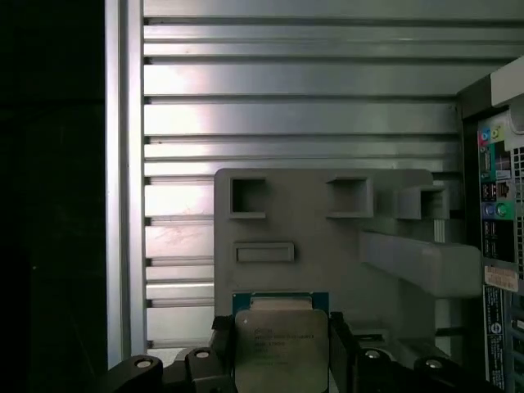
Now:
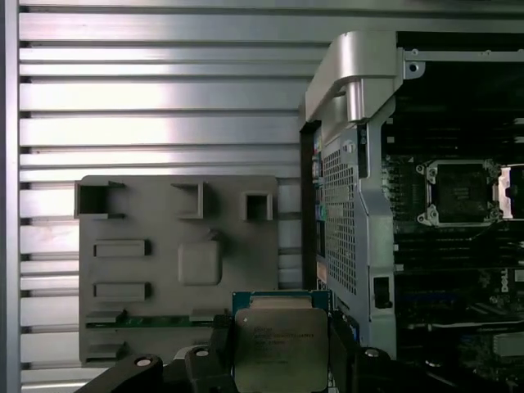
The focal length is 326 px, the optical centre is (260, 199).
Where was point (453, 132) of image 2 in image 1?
out of view
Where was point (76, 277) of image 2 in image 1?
[210, 284]
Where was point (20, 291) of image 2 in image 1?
[145, 300]
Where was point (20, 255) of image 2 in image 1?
[145, 260]
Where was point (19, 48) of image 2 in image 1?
[143, 27]
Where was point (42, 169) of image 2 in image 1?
[168, 162]
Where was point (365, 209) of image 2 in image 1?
out of view
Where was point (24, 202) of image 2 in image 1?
[149, 199]
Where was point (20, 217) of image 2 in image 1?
[144, 216]
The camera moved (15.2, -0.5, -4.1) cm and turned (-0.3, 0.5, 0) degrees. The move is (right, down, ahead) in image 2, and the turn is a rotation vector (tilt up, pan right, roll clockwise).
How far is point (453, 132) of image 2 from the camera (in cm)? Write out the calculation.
Match in image 1: out of view, so can't triangulate
Depth ≈ 36.2 cm
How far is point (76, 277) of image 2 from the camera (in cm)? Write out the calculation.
Match in image 1: (210, 284)
Lens distortion: small
Corrected for the turn = (210, 284) rotated by (0.3, -0.5, 0) degrees = (207, 282)
Disparity in x = 207 - 76 = 131 px
Pixels from centre = 207 - 260 = -53 px
Depth = (focal length × move right - pixels from centre × move ahead) / disparity = (326 × 15.2 - (-53) × (-4.1)) / 131 = (4955.2 - 217.3) / 131 = 4737.9 / 131 = 36.2 cm
